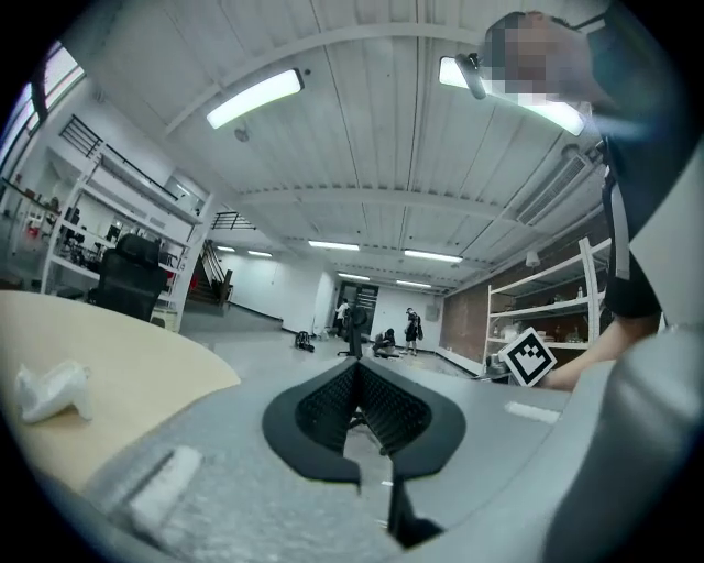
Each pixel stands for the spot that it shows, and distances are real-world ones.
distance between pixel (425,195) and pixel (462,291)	4.37 m
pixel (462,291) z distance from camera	5.13 m
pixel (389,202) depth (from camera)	2.26 m
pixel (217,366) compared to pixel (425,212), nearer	pixel (217,366)
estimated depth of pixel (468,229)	2.69 m
